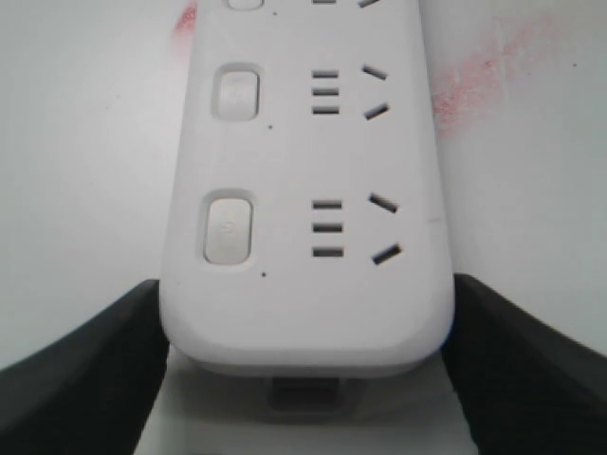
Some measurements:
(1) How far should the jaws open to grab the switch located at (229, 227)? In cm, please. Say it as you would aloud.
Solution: one centimetre
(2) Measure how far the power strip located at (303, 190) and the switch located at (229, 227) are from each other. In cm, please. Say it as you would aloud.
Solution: two centimetres
